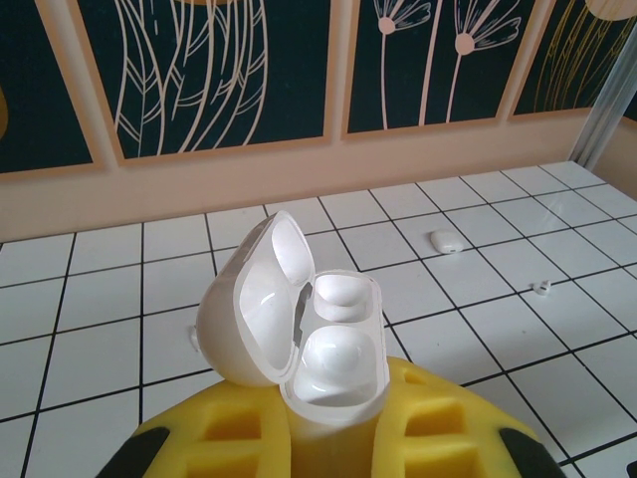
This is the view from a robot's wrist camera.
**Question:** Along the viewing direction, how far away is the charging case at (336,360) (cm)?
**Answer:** 8.3cm.

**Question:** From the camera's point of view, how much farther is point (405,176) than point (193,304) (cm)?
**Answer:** 25.4cm.

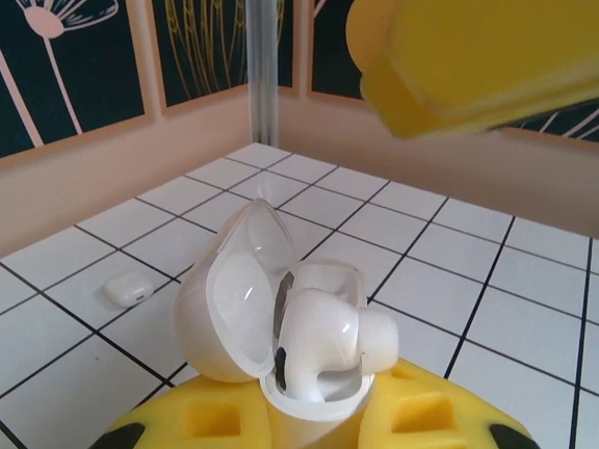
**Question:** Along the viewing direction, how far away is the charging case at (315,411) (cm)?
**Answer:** 6.7cm.

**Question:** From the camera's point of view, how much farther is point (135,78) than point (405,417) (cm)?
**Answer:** 52.4cm.

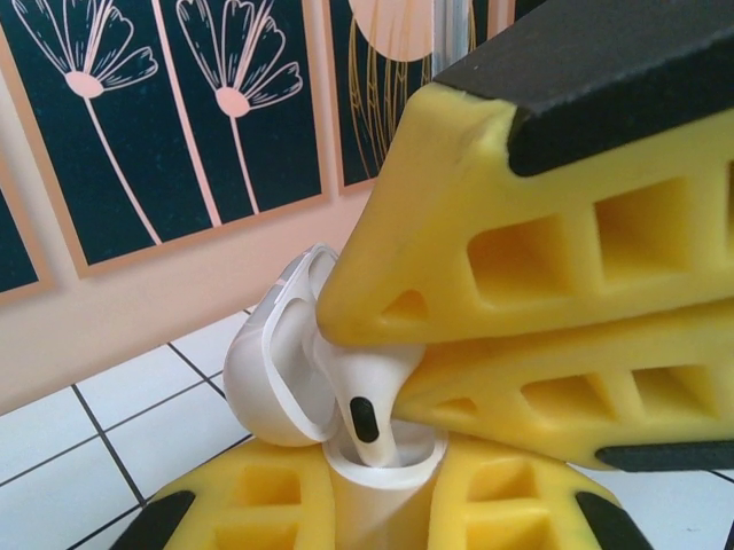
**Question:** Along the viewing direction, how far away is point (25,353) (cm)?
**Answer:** 43.1cm.

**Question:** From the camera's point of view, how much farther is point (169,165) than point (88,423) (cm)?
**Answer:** 7.6cm.

